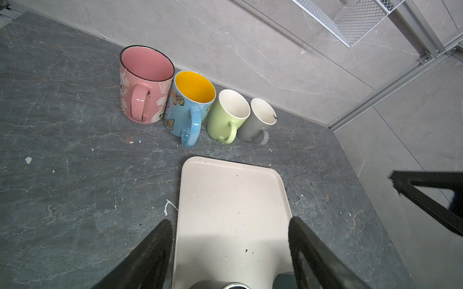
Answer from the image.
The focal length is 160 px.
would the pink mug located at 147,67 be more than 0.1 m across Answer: No.
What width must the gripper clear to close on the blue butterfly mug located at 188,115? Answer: About 0.078 m.
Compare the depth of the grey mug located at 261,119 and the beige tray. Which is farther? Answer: The grey mug.
